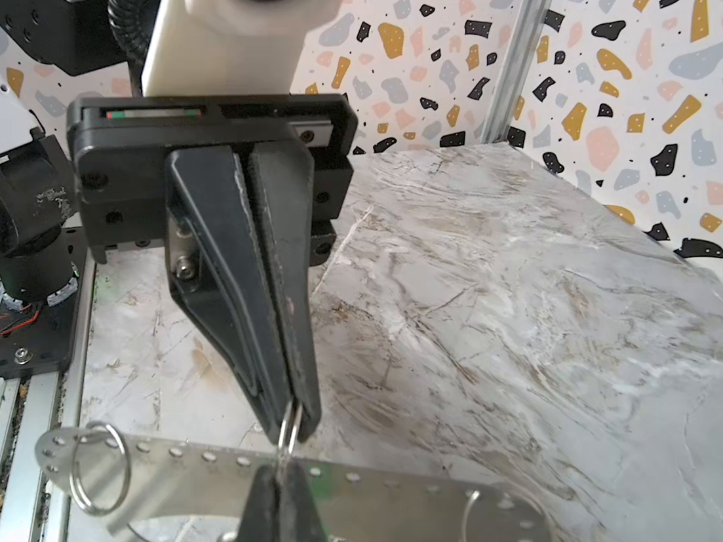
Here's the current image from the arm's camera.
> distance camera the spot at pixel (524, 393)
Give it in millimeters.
The camera is 425 millimeters from the spot at pixel (524, 393).
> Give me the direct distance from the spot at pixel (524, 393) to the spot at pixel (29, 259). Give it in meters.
The distance is about 0.452 meters.
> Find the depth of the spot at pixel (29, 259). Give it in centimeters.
34.7 centimeters or so.
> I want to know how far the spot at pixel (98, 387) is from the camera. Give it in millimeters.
340 millimeters.
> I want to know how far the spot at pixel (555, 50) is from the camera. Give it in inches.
31.2 inches or so.
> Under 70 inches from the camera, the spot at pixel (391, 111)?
yes
